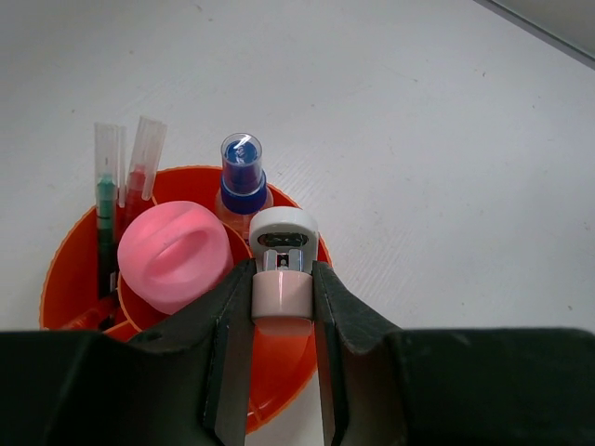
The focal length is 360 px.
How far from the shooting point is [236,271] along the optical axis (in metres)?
0.126

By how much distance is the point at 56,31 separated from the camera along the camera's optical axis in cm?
35.8

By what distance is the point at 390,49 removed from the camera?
409 millimetres

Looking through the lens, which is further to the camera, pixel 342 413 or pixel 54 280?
pixel 54 280

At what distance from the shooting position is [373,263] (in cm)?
30.6

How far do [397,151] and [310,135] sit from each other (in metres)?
0.086

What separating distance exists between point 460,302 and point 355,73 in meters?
0.254

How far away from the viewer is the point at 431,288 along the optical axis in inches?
11.99

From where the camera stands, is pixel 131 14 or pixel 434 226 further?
pixel 131 14

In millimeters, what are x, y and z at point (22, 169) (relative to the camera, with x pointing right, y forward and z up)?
(-230, 298, 49)

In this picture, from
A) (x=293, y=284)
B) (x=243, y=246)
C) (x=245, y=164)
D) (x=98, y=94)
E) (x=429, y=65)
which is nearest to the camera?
(x=293, y=284)

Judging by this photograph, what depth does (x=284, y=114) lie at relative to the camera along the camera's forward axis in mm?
354

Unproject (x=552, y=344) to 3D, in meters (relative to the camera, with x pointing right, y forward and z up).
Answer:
(0.023, 0.033, -0.011)

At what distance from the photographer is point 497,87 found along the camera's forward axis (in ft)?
1.341

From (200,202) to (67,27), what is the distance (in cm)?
28.4

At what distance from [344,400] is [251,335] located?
7.0 cm

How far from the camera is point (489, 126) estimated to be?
15.10 inches
